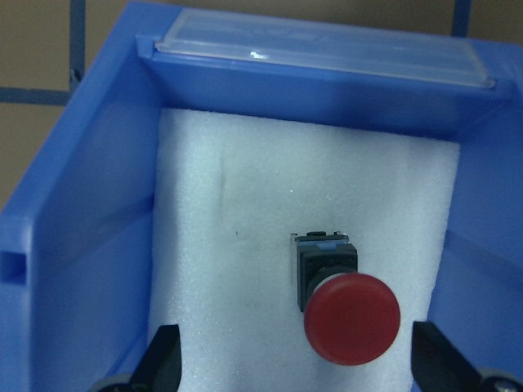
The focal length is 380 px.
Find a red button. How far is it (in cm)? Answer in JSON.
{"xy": [351, 322], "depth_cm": 14.7}
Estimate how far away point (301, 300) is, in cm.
18.9
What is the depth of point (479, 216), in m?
0.192
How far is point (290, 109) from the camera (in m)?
0.206
